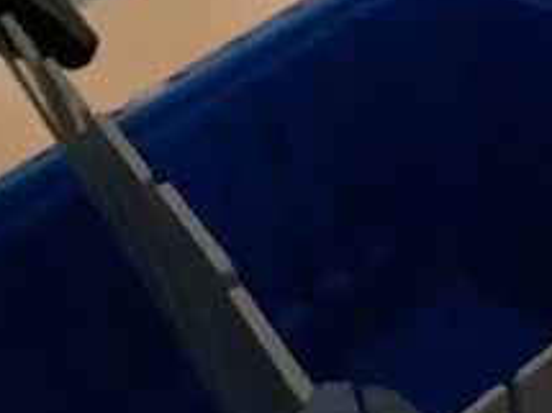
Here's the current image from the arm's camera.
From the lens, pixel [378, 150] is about 426 mm away.
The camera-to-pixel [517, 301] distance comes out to 458 mm.
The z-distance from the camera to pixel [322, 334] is 438 mm.
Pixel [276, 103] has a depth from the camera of 379 mm.
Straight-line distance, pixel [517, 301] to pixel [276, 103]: 183 mm.
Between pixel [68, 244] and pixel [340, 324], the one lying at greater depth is pixel [340, 324].
